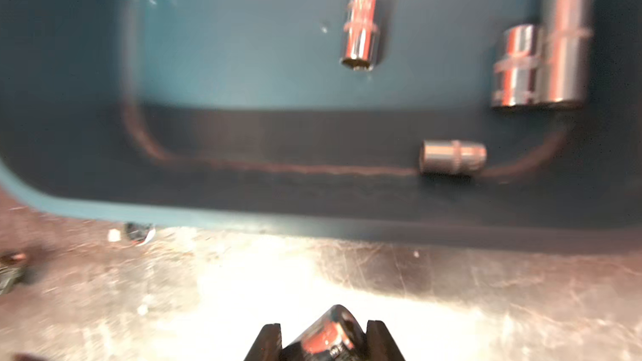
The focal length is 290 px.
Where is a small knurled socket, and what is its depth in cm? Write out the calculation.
Position in the image: (446, 156)
Edge pixels: (452, 174), (453, 140)
Size in pixels = sqrt((453 - 452)^2 + (174 - 140)^2) = 34 px
True size: about 1.4 cm
Distance from the camera = focal length * true size / size in pixels = 290 * 1.4 / 34 = 11.9 cm
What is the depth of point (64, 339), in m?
0.178
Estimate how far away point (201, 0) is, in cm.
15.2
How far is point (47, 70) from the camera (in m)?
0.125
